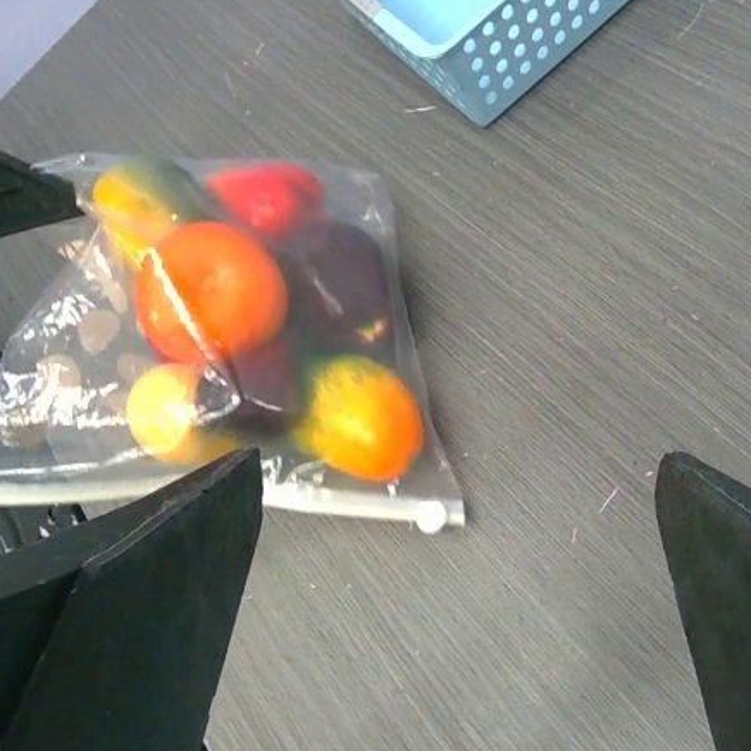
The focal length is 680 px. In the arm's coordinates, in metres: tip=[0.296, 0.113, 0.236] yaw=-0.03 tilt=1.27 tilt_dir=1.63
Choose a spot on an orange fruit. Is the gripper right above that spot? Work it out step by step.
Orange fruit: at (162, 412)
Going straight down, the gripper lands at: (588, 575)
Offset right in the picture ≈ -0.193 m
Offset up in the picture ≈ 0.074 m
Picture right, in the arm's axes = (cos(yaw), sin(yaw)) = (cos(-0.03), sin(-0.03)) = (1.000, -0.030)
Picture up, in the arm's axes = (-sin(yaw), cos(yaw)) = (0.030, 1.000)
Move = offset right · picture right + offset up · picture up = -0.193 · (1.000, -0.030) + 0.074 · (0.030, 1.000) = (-0.191, 0.080) m
Target = tip + move = (0.296, 0.113) + (-0.191, 0.080) = (0.105, 0.193) m
Length of the move = √((-0.191)² + 0.080²) = 0.207 m
Lined up (within 0.02 m)? 0.207 ≥ 0.02, so no
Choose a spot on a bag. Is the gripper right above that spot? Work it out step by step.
Bag: at (224, 316)
Going straight down, the gripper lands at: (588, 575)
Offset right in the picture ≈ -0.163 m
Offset up in the picture ≈ 0.122 m
Picture right, in the arm's axes = (cos(yaw), sin(yaw)) = (cos(-0.03), sin(-0.03)) = (1.000, -0.030)
Picture up, in the arm's axes = (-sin(yaw), cos(yaw)) = (0.030, 1.000)
Move = offset right · picture right + offset up · picture up = -0.163 · (1.000, -0.030) + 0.122 · (0.030, 1.000) = (-0.159, 0.127) m
Target = tip + move = (0.296, 0.113) + (-0.159, 0.127) = (0.137, 0.240) m
Length of the move = √((-0.159)² + 0.127²) = 0.203 m
Lined up (within 0.02 m)? 0.203 ≥ 0.02, so no
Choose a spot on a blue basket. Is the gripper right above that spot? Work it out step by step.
Blue basket: at (481, 28)
Going straight down, the gripper lands at: (588, 575)
Offset right in the picture ≈ -0.030 m
Offset up in the picture ≈ 0.300 m
Picture right, in the arm's axes = (cos(yaw), sin(yaw)) = (cos(-0.03), sin(-0.03)) = (1.000, -0.030)
Picture up, in the arm's axes = (-sin(yaw), cos(yaw)) = (0.030, 1.000)
Move = offset right · picture right + offset up · picture up = -0.030 · (1.000, -0.030) + 0.300 · (0.030, 1.000) = (-0.021, 0.301) m
Target = tip + move = (0.296, 0.113) + (-0.021, 0.301) = (0.275, 0.414) m
Length of the move = √((-0.021)² + 0.301²) = 0.302 m
Lined up (within 0.02 m)? 0.302 ≥ 0.02, so no
